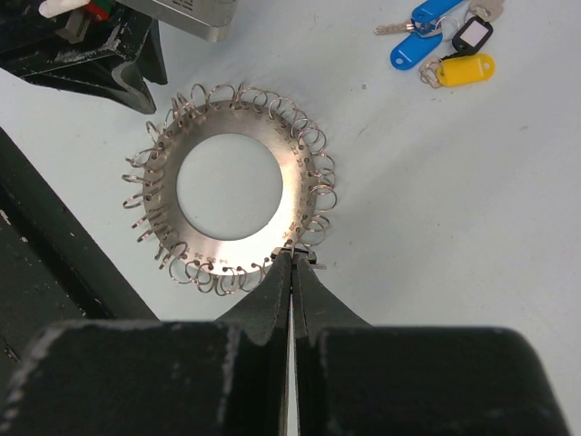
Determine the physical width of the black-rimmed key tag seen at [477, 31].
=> 0.02 m
